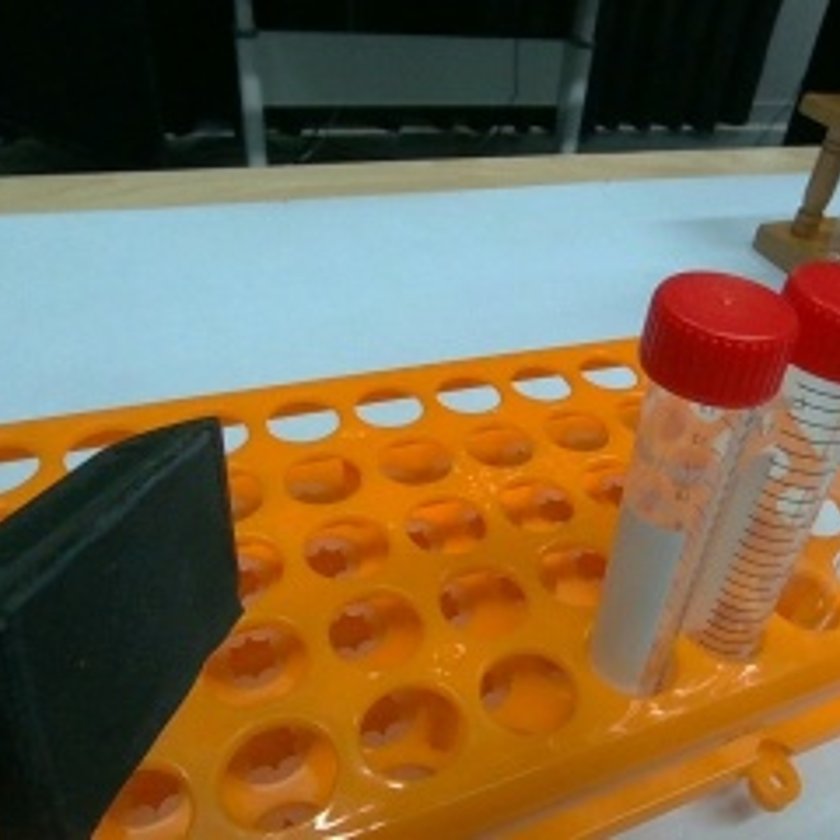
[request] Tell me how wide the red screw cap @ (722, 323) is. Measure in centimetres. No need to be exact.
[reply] 2 cm
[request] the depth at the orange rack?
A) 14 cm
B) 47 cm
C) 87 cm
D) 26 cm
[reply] A
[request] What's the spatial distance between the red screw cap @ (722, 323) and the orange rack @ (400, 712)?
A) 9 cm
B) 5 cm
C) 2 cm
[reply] A
